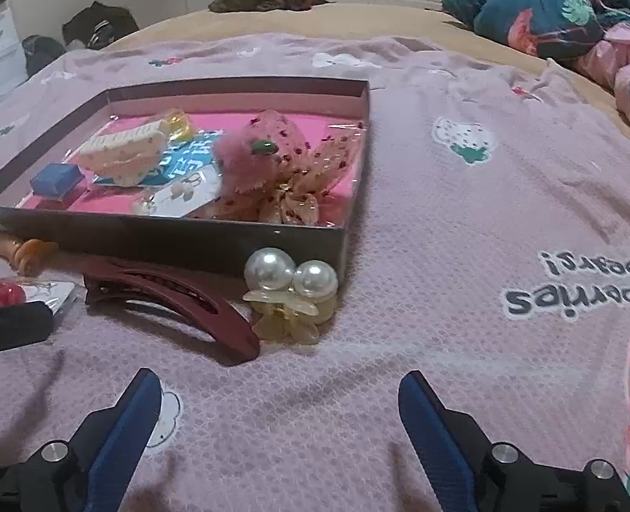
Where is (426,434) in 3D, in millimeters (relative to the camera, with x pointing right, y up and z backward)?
(31, -48, -91)

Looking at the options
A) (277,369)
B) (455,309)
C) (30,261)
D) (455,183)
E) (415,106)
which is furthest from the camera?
(415,106)

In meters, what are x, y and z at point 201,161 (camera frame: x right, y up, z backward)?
(-0.091, 0.078, -0.289)

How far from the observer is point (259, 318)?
17.3 centimetres

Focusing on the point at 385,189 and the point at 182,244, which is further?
the point at 385,189

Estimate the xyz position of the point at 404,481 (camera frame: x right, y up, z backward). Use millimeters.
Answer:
(34, -81, -116)

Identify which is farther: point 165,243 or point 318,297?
point 165,243

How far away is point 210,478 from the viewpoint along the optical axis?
11.7cm

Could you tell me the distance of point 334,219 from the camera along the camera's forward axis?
21.6 centimetres

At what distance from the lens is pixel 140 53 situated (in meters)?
0.616

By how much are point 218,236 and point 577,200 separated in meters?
0.267

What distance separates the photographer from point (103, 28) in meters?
1.685

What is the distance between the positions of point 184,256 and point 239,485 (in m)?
0.126

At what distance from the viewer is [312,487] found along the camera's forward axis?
11.5cm

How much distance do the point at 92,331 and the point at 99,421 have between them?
11.1cm

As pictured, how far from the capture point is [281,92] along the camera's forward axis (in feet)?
1.150

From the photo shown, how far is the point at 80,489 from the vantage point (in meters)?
0.055

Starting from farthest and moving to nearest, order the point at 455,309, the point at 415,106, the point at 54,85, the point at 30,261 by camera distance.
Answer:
the point at 54,85
the point at 415,106
the point at 30,261
the point at 455,309

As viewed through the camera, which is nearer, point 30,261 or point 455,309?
point 455,309

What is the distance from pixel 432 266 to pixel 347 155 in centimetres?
8.1

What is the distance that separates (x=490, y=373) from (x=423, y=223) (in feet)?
0.352

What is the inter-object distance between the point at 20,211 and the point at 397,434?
0.861ft

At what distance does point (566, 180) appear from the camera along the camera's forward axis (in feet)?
0.856
